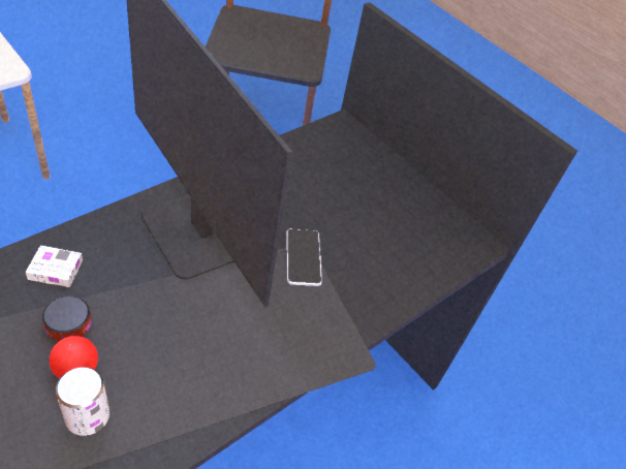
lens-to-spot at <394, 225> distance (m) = 1.53
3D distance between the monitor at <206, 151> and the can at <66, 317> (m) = 0.41
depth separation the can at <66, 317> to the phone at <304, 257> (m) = 0.22
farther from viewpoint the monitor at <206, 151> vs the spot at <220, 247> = spot at <220, 247>
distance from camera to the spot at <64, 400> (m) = 1.01
